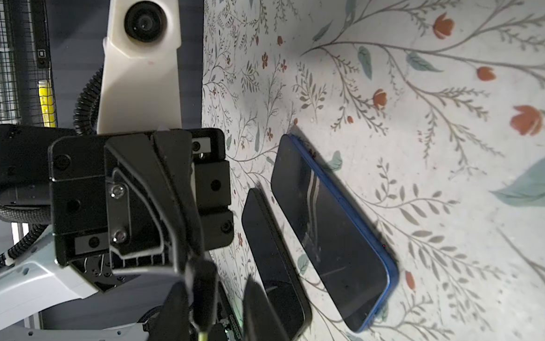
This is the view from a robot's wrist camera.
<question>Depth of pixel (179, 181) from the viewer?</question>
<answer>12.6 centimetres.</answer>
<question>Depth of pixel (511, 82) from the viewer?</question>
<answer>14.6 centimetres.</answer>
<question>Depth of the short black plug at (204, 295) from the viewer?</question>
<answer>9.3 centimetres.</answer>
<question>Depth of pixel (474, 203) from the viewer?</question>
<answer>16.8 centimetres.</answer>
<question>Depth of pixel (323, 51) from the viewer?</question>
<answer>25.1 centimetres.</answer>
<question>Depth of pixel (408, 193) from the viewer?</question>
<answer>20.0 centimetres.</answer>
